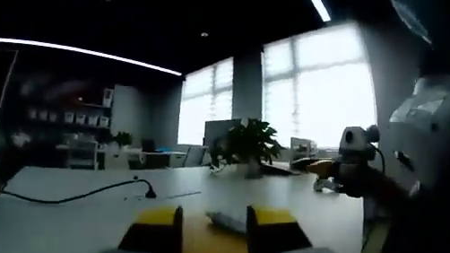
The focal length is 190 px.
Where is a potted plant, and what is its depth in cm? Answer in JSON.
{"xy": [248, 144], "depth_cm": 116.9}
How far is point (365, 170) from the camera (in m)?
0.243
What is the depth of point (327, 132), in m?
2.299
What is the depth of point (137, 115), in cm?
532.8
